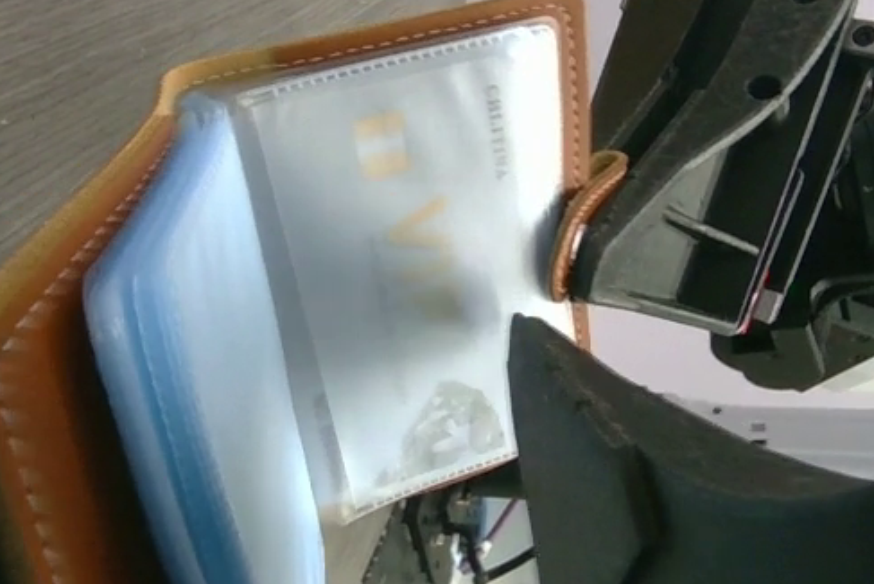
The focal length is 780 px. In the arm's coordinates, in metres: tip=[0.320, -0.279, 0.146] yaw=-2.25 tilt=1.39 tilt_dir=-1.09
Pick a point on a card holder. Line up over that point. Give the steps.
Card holder: at (20, 387)
Going straight down, the gripper lands at: (365, 321)
Gap right in the image ≈ -0.087 m
Gap up in the image ≈ -0.016 m
Image right, in the arm's axes = (cos(yaw), sin(yaw)) = (cos(-2.25), sin(-2.25)) = (-0.628, -0.778)
Image up, in the arm's axes = (-sin(yaw), cos(yaw)) = (0.778, -0.628)
Move = gap right * image right + gap up * image up = -0.087 * (-0.628, -0.778) + (-0.016) * (0.778, -0.628) = (0.042, 0.078) m
New position = tip + move = (0.320, -0.279) + (0.042, 0.078) = (0.362, -0.201) m
Distance to move = sqrt(0.042^2 + 0.078^2) = 0.089 m
Lined up before moving (within 0.02 m)? 0.089 >= 0.02, so no
